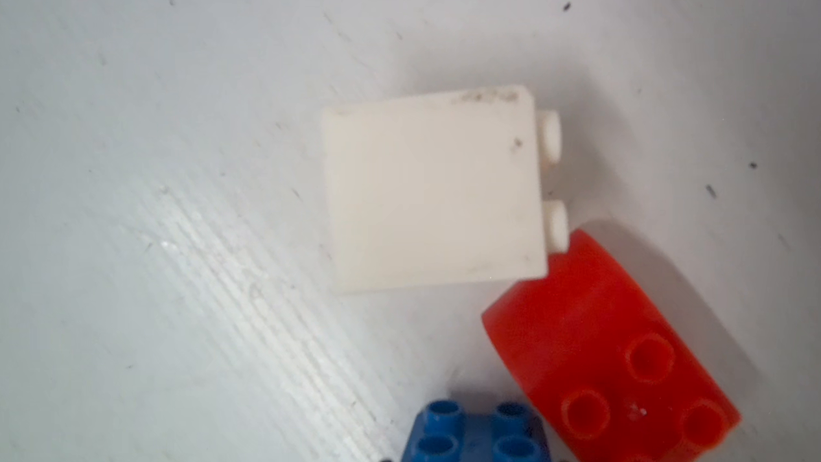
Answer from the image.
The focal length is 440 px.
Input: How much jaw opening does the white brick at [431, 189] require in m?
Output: 0.040 meters
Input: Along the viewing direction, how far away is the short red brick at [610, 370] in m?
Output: 0.090 meters
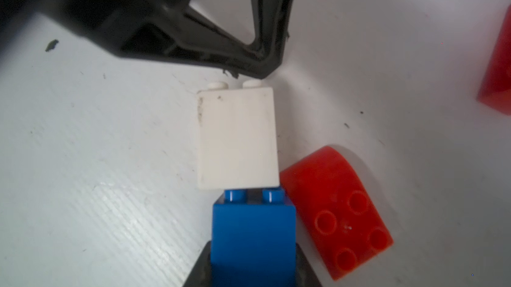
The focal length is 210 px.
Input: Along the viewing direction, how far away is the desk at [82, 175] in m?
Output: 0.110 meters
